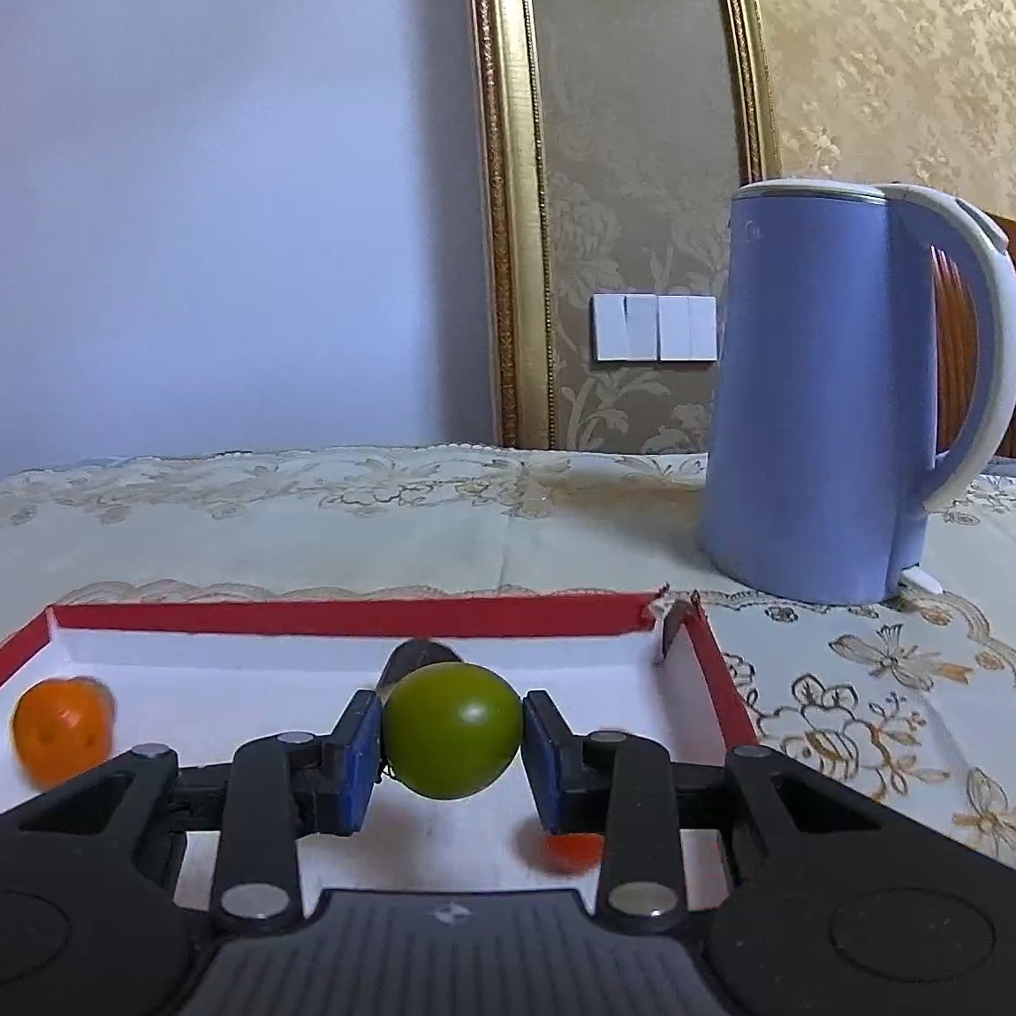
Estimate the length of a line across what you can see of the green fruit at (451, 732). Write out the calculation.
Real size ≈ 3.0 cm
Opposite edges: (451, 662), (451, 799)
Size in pixels = 799 − 662 = 137 px
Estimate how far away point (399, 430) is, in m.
0.98
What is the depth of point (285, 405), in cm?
96.4
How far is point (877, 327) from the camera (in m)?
0.28
